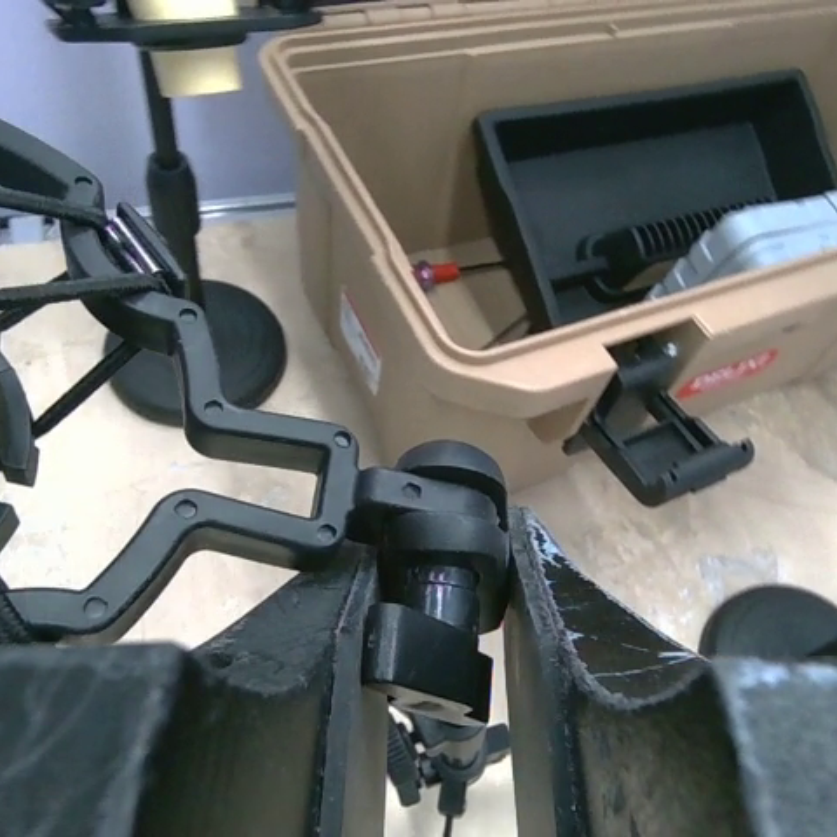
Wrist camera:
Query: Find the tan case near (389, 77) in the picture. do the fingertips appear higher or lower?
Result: Lower
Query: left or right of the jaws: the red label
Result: Right
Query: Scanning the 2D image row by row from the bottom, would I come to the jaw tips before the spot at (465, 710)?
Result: No
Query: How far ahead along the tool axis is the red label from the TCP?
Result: Approx. 26.6 cm
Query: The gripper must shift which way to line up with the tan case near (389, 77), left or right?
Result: Left
